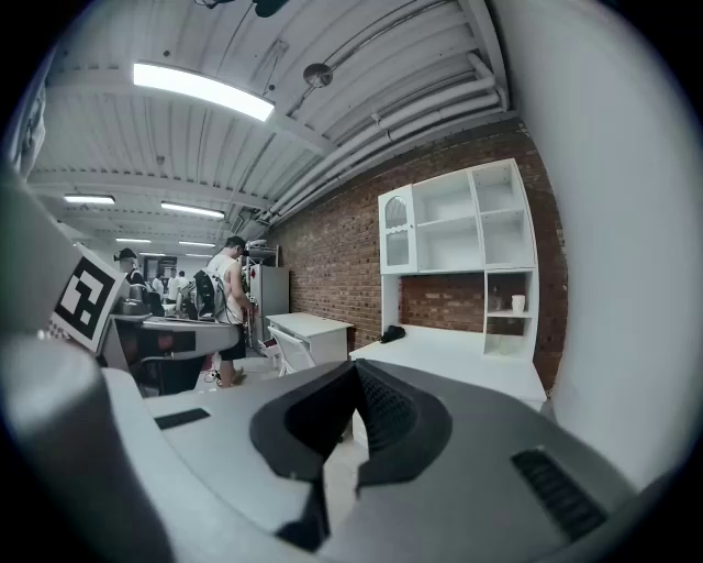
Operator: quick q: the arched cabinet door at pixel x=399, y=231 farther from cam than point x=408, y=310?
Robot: No
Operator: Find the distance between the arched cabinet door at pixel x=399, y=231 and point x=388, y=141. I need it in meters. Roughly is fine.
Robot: 1.0 meters
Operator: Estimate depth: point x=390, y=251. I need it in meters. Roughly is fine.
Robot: 1.2 meters
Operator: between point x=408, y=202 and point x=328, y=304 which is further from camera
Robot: Point x=328, y=304
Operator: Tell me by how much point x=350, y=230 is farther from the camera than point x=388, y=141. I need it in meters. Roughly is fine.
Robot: 0.6 meters
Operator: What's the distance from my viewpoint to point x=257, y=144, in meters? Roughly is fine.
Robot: 1.5 meters
